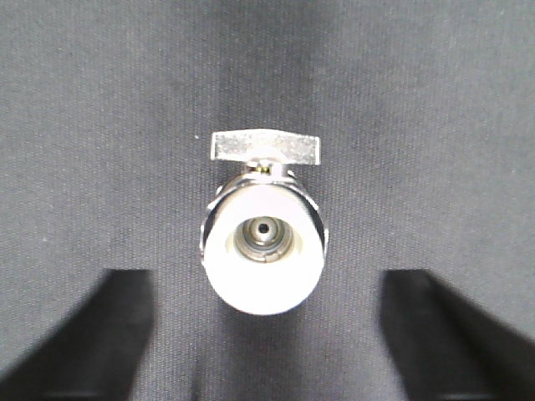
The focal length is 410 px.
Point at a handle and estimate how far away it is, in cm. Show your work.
Location: (264, 149)
Edges: (265, 158), (266, 129)
Span in pixels = sqrt((266 - 265)**2 + (158 - 129)**2) = 29 px
True span ~ 1.3 cm
Distance = focal length * true span / span in pixels = 410 * 1.3 / 29 = 18.4 cm
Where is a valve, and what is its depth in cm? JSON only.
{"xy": [263, 255], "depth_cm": 17.6}
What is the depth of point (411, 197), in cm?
22.0
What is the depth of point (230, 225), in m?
0.14
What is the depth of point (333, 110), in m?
0.21
